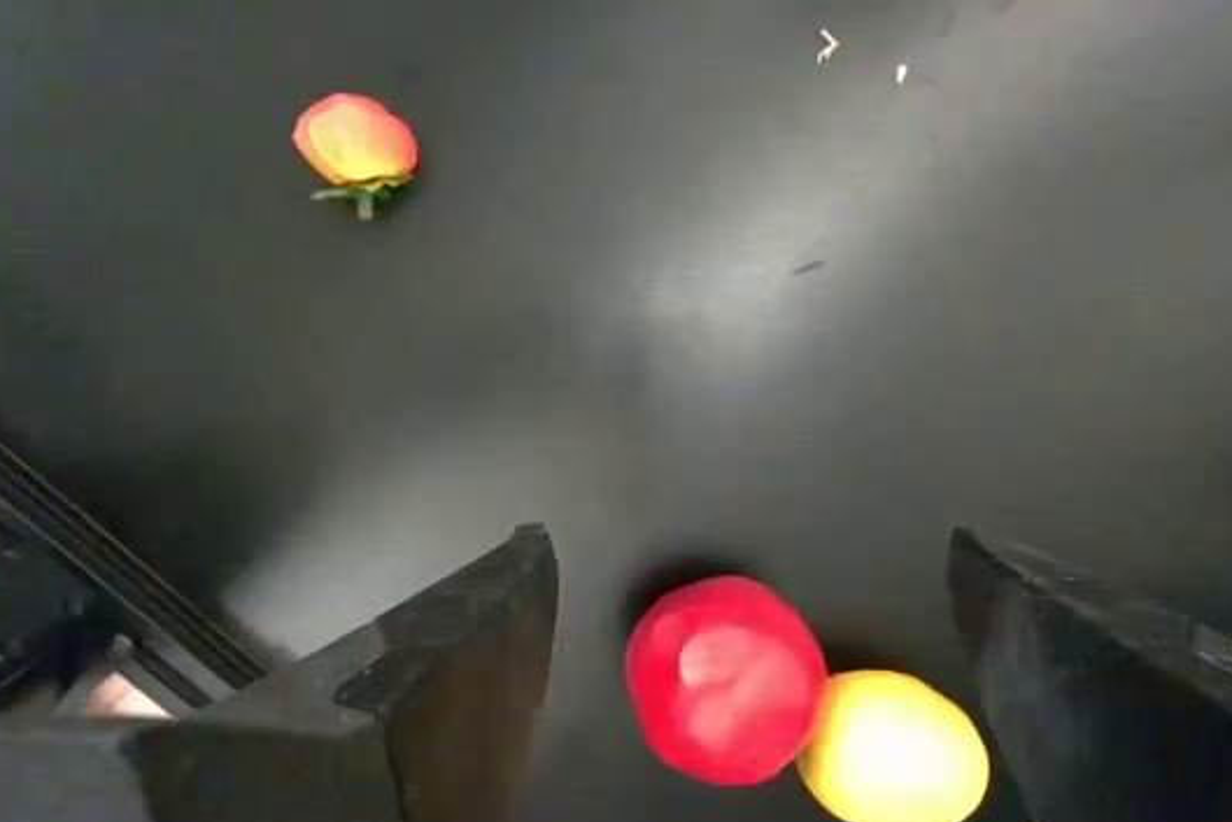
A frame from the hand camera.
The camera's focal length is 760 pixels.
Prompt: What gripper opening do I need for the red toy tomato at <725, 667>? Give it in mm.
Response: Probably around 66 millimeters.

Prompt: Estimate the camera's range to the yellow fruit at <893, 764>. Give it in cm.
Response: Roughly 26.8 centimeters from the viewpoint.

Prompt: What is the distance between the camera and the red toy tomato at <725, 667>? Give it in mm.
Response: Around 246 millimeters.

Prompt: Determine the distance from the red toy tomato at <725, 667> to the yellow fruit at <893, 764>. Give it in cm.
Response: I get 7.8 centimeters.

